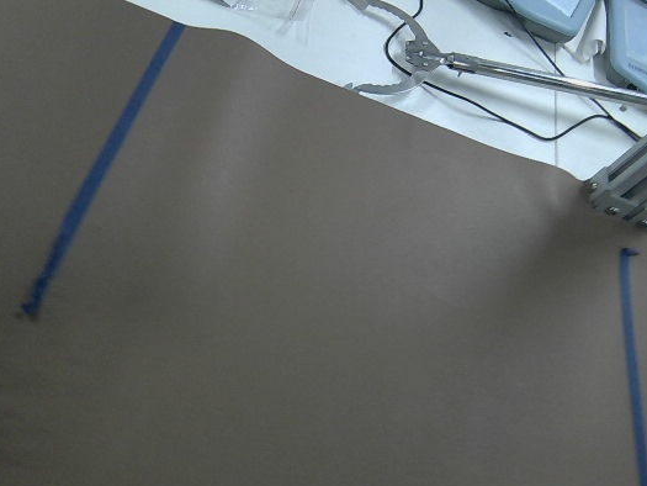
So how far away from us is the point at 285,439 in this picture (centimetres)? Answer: around 33 cm
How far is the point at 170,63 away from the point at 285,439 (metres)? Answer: around 0.29 m
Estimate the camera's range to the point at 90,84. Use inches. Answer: around 16 in
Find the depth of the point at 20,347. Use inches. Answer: around 13 in
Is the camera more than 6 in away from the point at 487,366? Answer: yep
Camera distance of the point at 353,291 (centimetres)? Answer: around 38 cm
